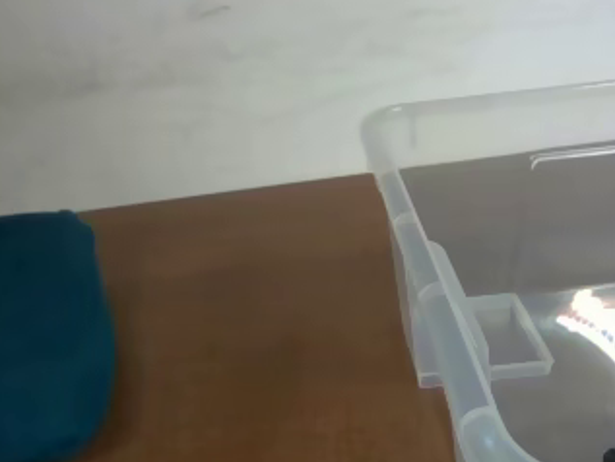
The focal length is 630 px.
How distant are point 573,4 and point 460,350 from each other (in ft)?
1.673

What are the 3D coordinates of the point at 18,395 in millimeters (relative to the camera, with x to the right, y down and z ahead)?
(-156, 89, 331)

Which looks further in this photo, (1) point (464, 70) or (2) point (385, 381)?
(1) point (464, 70)

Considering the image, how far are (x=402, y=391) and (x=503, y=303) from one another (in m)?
0.099

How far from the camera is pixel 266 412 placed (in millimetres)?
349

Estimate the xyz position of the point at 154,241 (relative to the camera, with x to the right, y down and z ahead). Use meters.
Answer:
(-0.135, 0.010, 0.552)

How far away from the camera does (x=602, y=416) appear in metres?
0.316

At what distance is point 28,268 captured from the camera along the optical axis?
1.387 ft

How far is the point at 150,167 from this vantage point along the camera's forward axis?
24.35 inches

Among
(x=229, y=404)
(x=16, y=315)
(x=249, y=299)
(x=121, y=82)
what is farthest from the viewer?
(x=121, y=82)

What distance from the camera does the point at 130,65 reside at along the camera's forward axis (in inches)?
22.62

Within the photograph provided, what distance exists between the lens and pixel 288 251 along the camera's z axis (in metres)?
0.510

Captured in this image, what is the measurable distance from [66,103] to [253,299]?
281 mm

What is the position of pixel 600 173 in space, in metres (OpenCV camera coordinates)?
(0.172, -0.033, 0.375)

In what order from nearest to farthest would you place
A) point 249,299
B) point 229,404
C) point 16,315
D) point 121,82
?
point 229,404 < point 16,315 < point 249,299 < point 121,82

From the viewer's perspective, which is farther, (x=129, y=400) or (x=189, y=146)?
(x=189, y=146)

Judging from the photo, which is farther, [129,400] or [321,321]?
[321,321]

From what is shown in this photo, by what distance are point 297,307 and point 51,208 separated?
32.5 centimetres

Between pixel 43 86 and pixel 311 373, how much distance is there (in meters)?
0.384

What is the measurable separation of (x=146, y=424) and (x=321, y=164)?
345 millimetres

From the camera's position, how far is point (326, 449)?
32.0cm

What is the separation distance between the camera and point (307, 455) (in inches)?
12.54

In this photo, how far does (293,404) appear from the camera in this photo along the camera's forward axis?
0.352 metres
